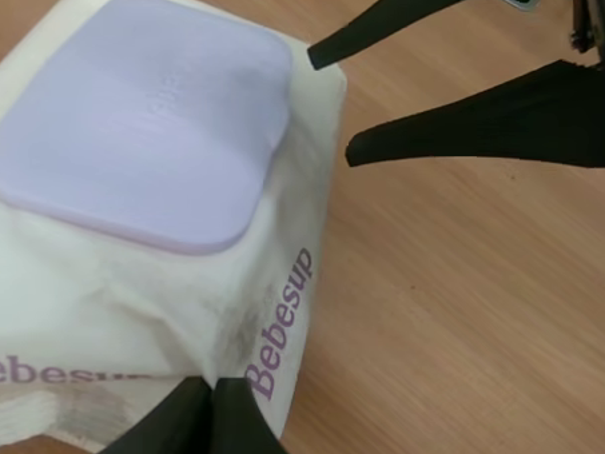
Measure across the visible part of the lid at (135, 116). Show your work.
True size ≈ 7.3 cm
Opposite edges: (29, 84), (272, 157)
Apparent size = √((272 - 29)² + (157 - 84)²) = 254 px
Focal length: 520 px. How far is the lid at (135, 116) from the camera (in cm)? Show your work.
Depth = focal length × true size / apparent size = 520 × 7.3 / 254 = 14.9 cm
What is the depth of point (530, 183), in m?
0.341
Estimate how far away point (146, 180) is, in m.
0.139
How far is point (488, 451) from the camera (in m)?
0.221
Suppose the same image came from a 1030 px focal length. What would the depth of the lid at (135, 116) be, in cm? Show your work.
Depth = focal length × true size / apparent size = 1030 × 7.3 / 254 = 29.6 cm
